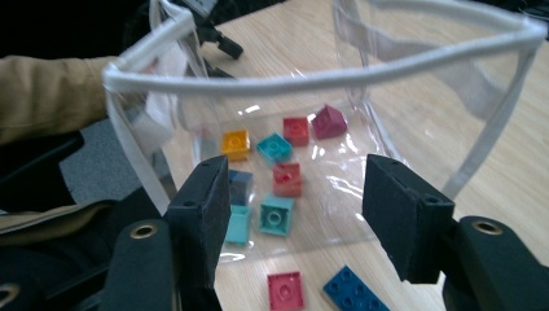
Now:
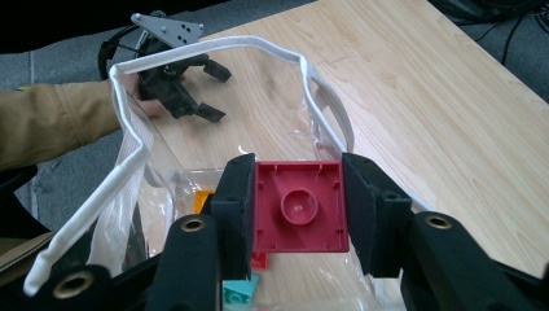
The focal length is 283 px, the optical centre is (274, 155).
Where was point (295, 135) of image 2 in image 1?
hidden
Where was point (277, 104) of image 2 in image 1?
[289, 66]
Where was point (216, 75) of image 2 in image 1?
[229, 52]
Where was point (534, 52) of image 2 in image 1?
hidden
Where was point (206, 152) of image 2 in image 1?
[226, 106]
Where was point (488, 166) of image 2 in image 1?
hidden
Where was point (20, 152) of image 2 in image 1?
[50, 111]
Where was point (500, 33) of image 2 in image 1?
hidden
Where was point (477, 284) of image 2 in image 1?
on the gripper
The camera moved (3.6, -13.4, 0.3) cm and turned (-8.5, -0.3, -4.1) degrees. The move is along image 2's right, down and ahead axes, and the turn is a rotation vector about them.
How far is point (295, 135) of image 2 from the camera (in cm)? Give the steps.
Same point in image 1: hidden, so can't triangulate
Depth ≈ 41.1 cm
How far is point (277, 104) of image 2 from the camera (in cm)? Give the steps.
Same point in image 1: (289, 66)
Lens distortion: small
Without the rotation = (289, 66) rotated by (8.5, 0.3, 4.1) degrees = (300, 19)
Parallax in y = 19 - 104 = -85 px
Pixels from centre = 19 - 155 = -136 px
Depth = (focal length · move down - pixels from centre · move ahead) / parallax = (283 · (-13.4) - (-136) · 0.3) / (-85) = (-3792.2 - (-40.8)) / (-85) = -3751.4 / (-85) = 44.1 cm
